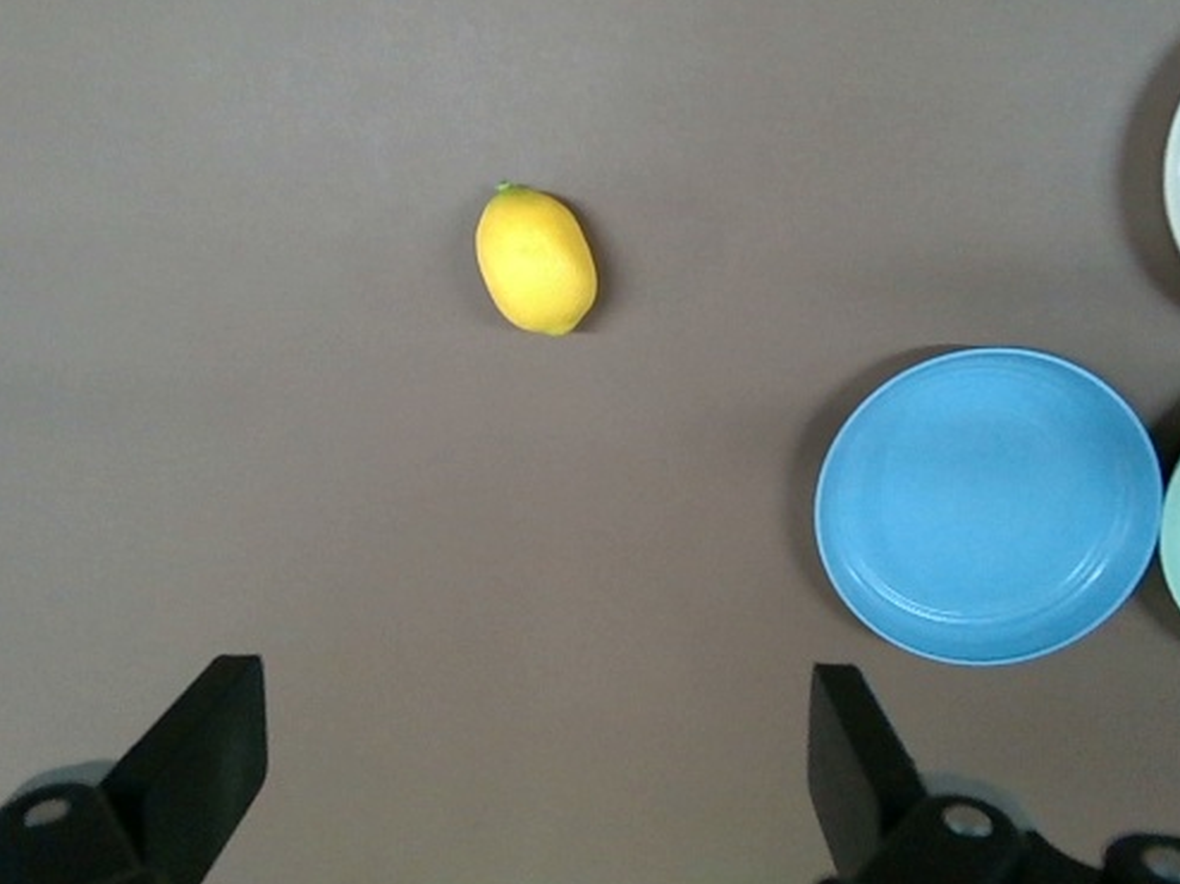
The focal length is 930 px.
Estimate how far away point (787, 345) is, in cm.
55.9
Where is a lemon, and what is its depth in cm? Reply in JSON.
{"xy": [529, 242], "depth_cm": 51.5}
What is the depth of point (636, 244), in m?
0.558
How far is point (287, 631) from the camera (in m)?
0.633
